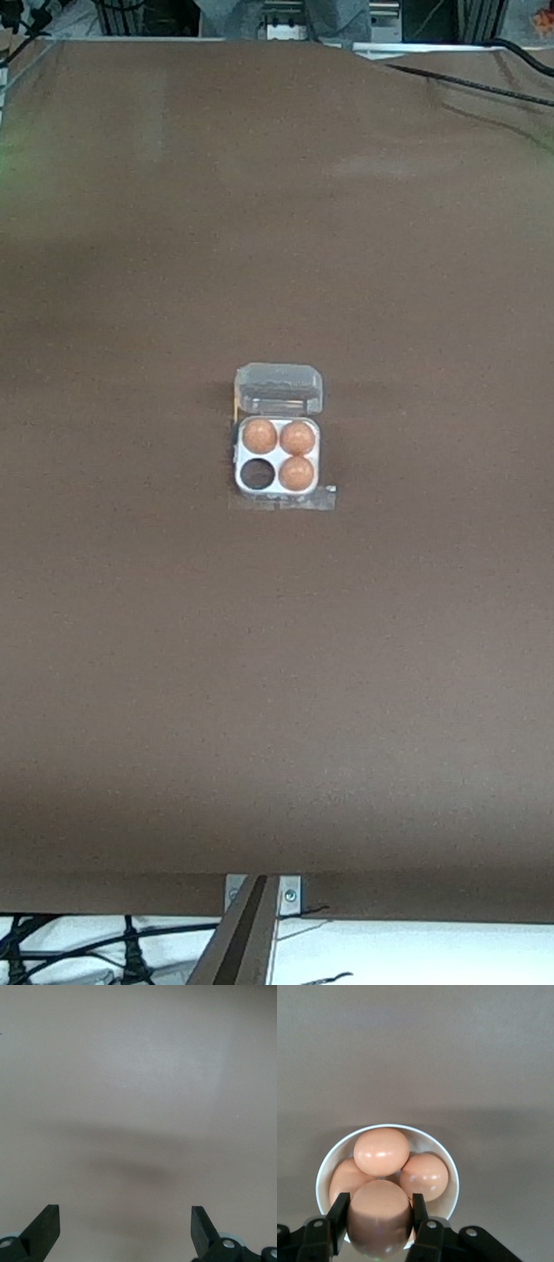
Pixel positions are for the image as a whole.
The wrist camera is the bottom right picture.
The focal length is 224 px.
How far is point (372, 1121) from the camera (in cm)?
21.1
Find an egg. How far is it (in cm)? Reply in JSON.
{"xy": [379, 1216], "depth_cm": 12.9}
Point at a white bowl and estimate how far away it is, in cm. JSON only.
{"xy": [450, 1172], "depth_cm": 20.0}
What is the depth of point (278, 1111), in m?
0.20
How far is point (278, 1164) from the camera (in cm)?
21.6
